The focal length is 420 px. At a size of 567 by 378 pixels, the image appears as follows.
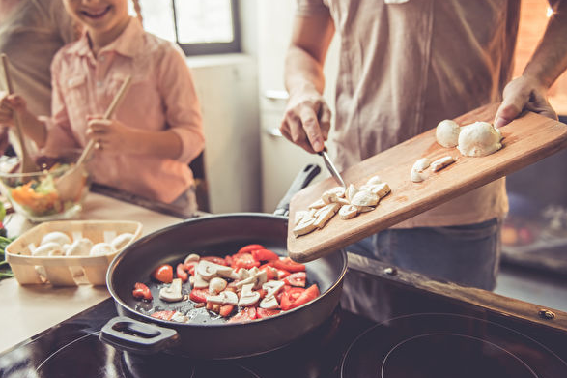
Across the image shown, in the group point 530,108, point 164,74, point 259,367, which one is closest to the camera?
point 259,367

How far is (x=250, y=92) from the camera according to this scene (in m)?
2.80

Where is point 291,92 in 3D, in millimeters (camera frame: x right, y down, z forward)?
(19, -232, 1013)

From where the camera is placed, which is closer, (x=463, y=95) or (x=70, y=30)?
(x=463, y=95)

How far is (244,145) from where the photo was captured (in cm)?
284

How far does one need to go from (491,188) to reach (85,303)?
88 centimetres

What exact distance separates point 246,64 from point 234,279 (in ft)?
7.12

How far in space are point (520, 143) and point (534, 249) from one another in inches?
76.4

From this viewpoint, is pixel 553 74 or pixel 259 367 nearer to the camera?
pixel 259 367

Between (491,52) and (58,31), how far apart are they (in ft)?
4.88

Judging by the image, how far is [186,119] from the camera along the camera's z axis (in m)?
1.39

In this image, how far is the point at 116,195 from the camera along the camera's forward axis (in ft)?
4.43

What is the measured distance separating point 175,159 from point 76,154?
0.97 ft

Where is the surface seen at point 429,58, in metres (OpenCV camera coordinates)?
(0.31, -0.28, 0.91)

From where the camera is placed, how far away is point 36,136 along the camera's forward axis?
1363 mm

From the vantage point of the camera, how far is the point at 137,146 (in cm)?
125

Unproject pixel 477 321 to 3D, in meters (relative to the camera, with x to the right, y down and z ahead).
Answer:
(0.30, 0.21, 0.65)

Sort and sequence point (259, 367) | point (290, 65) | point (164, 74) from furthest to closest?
point (164, 74), point (290, 65), point (259, 367)

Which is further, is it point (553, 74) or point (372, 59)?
point (372, 59)

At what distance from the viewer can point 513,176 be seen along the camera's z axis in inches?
85.4

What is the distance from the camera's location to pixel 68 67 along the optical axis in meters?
1.43

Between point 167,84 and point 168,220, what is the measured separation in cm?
49

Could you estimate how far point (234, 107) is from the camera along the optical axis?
269 centimetres
